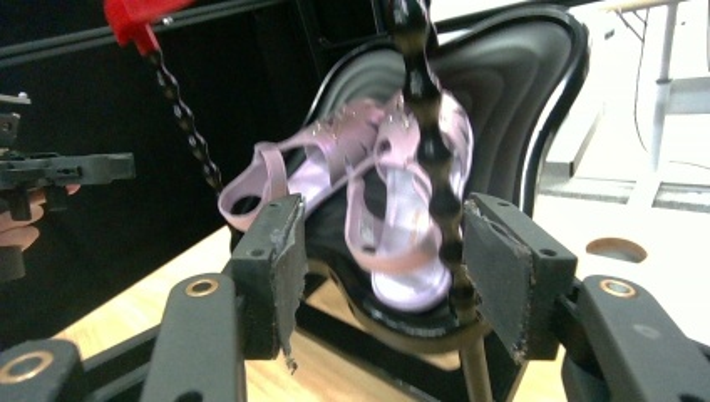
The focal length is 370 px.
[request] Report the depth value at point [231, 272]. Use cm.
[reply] Roughly 7.1 centimetres.
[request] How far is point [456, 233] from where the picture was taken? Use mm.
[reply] Roughly 178 millimetres.
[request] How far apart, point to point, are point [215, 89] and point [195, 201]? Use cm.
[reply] Roughly 39.4 centimetres.
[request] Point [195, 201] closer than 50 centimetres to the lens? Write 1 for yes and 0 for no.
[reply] 0
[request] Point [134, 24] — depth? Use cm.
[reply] Roughly 23.9 centimetres.
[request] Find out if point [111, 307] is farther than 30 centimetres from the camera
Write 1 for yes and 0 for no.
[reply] 1
